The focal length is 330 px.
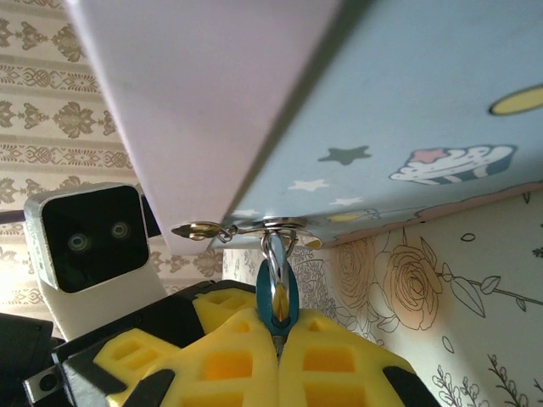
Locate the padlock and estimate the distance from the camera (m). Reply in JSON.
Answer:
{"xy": [277, 292], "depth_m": 0.087}

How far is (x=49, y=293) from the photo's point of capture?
0.14m

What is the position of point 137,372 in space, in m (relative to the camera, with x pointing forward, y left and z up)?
(0.103, 0.043, -0.053)

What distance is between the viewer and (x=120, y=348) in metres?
0.12

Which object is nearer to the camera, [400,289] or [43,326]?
[400,289]

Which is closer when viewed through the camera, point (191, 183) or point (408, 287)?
point (191, 183)

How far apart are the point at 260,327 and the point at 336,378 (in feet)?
0.08

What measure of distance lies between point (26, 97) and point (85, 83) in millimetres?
106

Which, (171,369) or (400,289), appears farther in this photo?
(400,289)

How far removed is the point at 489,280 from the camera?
0.08 m

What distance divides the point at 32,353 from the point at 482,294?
0.22 m

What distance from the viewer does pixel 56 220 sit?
0.434 ft

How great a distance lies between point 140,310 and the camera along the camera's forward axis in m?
0.15

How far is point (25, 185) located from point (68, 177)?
0.08m

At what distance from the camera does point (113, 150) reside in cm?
65.7

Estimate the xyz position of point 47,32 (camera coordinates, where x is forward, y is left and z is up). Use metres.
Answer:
(0.602, 0.416, 0.314)

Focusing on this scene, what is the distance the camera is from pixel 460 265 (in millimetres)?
85

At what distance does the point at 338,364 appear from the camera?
0.07 meters
